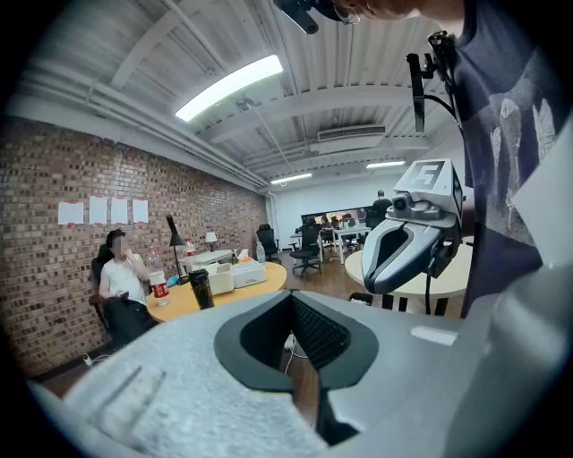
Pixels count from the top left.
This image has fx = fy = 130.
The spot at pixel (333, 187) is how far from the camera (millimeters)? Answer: About 4646 mm.
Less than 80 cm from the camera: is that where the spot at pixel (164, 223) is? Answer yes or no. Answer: No.
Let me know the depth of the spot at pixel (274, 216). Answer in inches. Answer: About 200.0 in.
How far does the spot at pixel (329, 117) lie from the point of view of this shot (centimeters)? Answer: About 205.6 cm.
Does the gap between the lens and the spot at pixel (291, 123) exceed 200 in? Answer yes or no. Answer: No.
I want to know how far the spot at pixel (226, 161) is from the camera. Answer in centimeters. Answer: About 262.0 cm.
